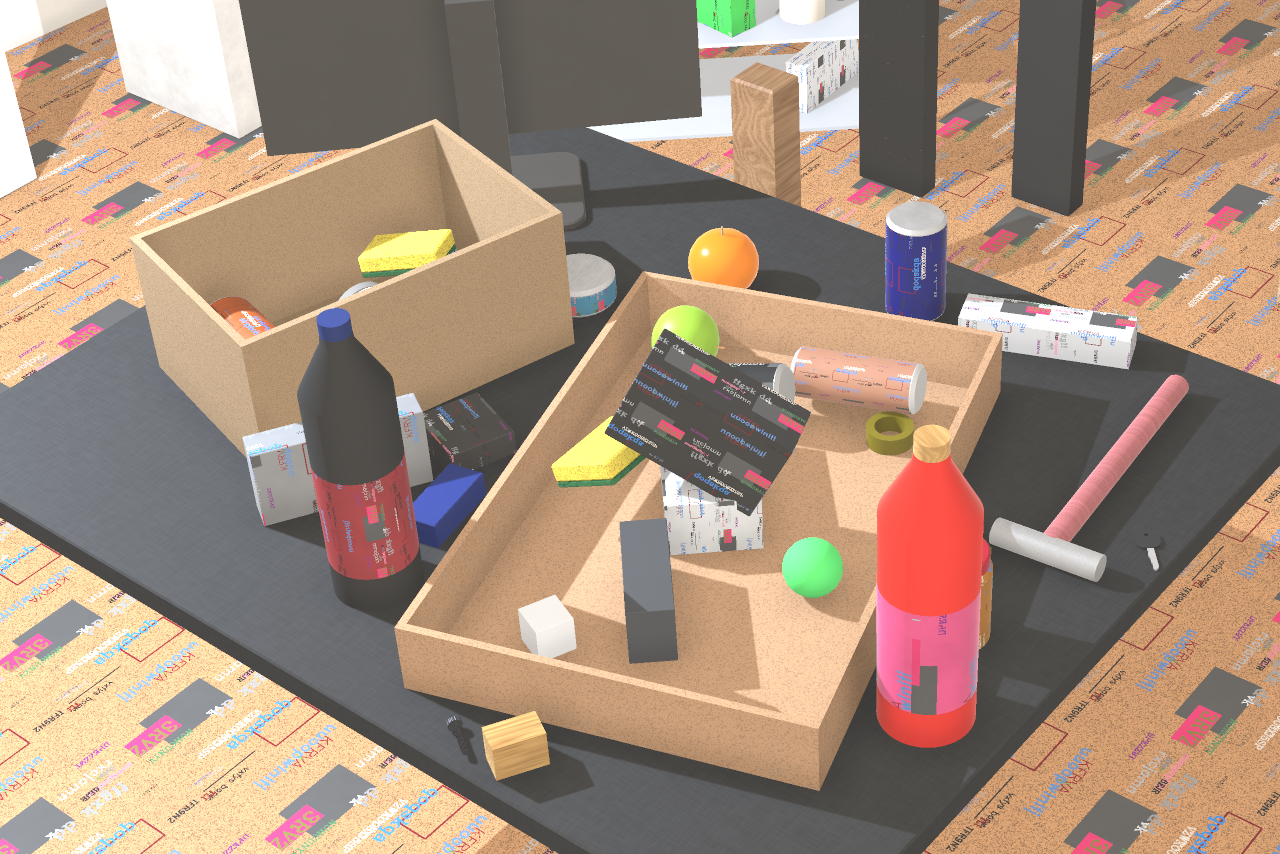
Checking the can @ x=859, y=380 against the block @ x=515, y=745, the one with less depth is the block.
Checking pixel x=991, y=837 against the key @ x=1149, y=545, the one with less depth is the key @ x=1149, y=545.
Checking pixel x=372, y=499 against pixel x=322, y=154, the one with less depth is pixel x=372, y=499.
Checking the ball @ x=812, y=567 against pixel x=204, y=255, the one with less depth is the ball @ x=812, y=567.
